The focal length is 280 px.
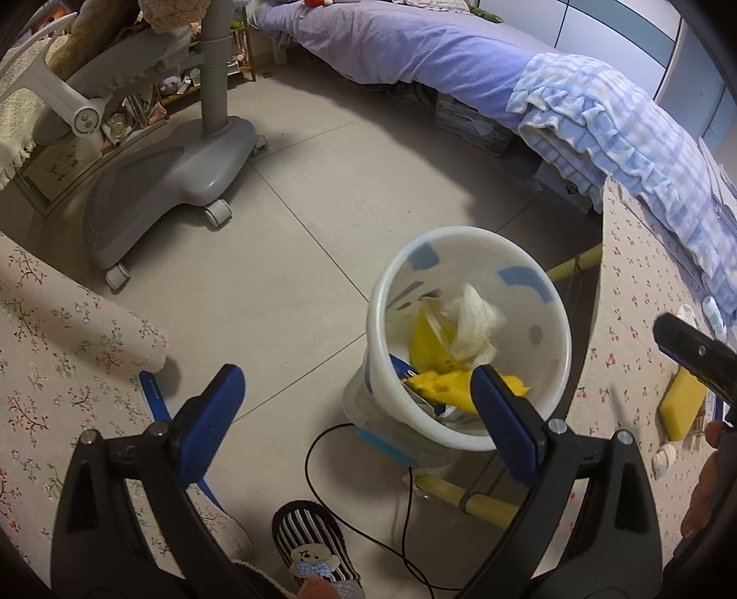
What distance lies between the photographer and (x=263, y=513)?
353 mm

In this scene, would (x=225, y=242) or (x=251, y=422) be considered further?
(x=225, y=242)

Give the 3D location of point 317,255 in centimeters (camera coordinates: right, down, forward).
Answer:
(-8.4, -7.3, 58.8)

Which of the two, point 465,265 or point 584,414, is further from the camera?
point 465,265

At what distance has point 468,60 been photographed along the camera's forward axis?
1.549 ft

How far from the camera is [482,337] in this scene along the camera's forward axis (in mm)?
280

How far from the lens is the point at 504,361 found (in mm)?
286

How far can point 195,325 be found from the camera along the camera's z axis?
1.647 ft

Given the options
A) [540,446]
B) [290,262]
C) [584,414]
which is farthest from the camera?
[290,262]

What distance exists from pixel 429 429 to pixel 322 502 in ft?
1.15

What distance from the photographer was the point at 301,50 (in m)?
1.17

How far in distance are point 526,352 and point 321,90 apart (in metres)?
1.21

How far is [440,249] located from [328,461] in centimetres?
37.8

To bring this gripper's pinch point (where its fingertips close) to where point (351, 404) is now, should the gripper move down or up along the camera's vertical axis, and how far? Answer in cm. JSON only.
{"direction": "down", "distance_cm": 11.0}

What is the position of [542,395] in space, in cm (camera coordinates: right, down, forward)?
(15.7, 8.9, 19.1)

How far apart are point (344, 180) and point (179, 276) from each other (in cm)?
46.9

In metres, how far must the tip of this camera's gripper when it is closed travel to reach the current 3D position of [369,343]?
0.06

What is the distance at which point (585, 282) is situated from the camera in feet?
1.92

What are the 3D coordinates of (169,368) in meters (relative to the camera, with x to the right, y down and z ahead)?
(-0.372, 0.156, 0.457)

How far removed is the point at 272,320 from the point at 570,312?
26.61 inches

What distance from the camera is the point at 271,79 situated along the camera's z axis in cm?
107.3

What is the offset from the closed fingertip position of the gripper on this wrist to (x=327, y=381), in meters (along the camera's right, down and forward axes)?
(-0.052, 0.123, 0.339)

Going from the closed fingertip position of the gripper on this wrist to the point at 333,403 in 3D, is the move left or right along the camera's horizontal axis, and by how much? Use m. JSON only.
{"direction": "left", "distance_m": 0.040}

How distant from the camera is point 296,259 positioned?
0.58 metres

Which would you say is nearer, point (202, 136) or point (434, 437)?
point (434, 437)

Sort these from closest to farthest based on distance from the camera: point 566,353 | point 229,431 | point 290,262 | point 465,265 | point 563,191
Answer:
point 566,353, point 465,265, point 229,431, point 290,262, point 563,191

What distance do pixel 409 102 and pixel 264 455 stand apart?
3.892 feet
